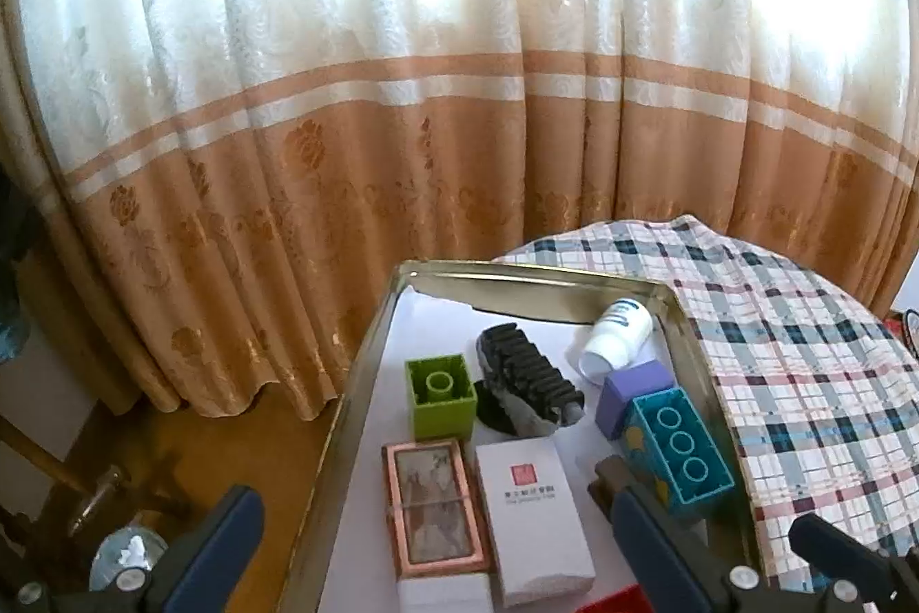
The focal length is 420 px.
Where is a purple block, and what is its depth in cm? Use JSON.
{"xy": [645, 378], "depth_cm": 21.0}
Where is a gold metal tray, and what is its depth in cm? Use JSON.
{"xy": [523, 291], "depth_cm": 29.3}
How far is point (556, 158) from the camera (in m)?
0.516
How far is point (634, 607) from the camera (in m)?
0.142
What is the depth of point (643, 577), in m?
0.083
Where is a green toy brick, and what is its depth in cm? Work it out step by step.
Position in the image: (439, 384)
Edge pixels: (437, 356), (447, 437)
Size in pixels = sqrt((447 - 437)^2 + (437 - 356)^2) = 82 px
Actual size ≈ 4.2 cm
Distance from the camera = focal length * actual size / size in pixels = 420 * 4.2 / 82 = 21.5 cm
